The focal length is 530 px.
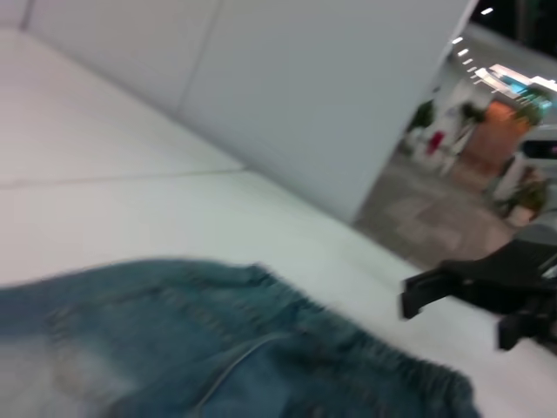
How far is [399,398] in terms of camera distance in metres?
0.42

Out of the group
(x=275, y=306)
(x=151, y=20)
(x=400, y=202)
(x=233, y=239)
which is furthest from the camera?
(x=400, y=202)

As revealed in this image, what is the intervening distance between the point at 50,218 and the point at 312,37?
570mm

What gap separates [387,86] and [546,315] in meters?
0.52

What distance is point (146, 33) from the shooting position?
39.71 inches

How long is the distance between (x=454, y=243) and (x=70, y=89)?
12.231ft

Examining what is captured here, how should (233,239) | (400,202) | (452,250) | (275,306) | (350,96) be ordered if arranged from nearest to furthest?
(275,306), (233,239), (350,96), (452,250), (400,202)

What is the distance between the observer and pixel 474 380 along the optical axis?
548 millimetres

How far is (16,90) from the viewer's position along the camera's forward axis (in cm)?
73.7

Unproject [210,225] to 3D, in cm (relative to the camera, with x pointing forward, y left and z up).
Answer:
(60.3, 7.1, -1.6)

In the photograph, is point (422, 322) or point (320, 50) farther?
point (320, 50)

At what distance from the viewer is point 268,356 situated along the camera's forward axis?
362 millimetres

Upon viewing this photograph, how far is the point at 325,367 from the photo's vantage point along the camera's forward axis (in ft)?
1.36

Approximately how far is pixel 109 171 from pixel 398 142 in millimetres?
457

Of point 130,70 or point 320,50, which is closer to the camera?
point 320,50

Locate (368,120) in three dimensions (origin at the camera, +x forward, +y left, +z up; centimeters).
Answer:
(85.7, -15.5, 14.7)

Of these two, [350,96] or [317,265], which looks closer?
[317,265]

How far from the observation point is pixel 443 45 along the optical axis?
80.2cm

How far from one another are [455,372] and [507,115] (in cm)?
516.7

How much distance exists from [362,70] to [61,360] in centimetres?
67.9

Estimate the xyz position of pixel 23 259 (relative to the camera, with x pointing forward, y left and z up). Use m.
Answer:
(0.390, 0.182, -0.034)

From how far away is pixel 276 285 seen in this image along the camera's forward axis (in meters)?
0.50

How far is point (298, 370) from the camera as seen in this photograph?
1.291ft
